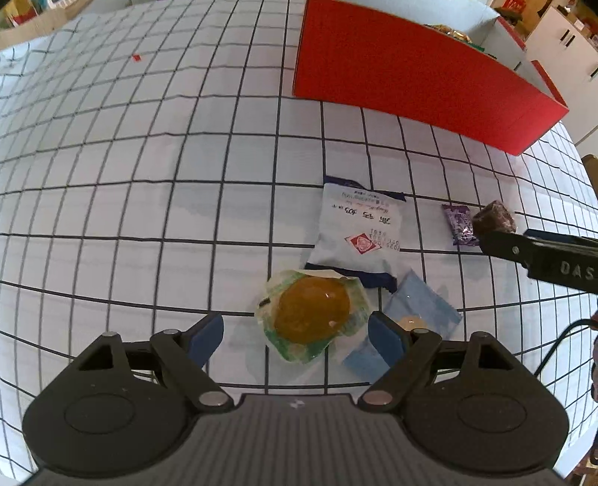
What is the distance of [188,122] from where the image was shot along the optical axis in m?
0.213

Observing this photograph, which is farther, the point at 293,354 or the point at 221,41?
the point at 221,41

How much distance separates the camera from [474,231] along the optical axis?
208 millimetres

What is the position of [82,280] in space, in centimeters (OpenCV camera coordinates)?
(-16.2, 2.4, 16.6)

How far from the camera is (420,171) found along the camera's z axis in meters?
0.223

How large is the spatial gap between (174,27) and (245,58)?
0.144 meters

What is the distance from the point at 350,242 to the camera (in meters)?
0.177

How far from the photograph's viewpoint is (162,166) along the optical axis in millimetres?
198

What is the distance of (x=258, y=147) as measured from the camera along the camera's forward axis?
0.693 feet

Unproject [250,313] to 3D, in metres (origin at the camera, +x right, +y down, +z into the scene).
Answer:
(-0.029, 0.042, 0.175)

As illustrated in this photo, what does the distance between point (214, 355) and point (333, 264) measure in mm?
96

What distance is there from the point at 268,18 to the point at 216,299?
1.158 ft

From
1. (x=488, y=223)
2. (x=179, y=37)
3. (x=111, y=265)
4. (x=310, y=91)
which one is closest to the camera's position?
(x=111, y=265)

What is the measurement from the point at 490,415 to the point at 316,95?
257 mm

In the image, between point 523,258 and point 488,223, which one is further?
point 488,223

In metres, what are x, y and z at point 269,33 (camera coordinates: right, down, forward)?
(-0.032, -0.259, 0.263)

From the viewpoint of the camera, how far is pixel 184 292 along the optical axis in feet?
0.571

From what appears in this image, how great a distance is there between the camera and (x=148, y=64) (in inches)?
9.19

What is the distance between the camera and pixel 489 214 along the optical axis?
0.633 feet

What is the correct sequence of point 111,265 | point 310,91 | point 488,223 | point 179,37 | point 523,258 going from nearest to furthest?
point 523,258
point 111,265
point 488,223
point 310,91
point 179,37

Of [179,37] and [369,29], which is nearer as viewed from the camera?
[369,29]

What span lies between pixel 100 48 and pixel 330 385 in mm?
483

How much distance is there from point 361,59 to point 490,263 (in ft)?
0.670
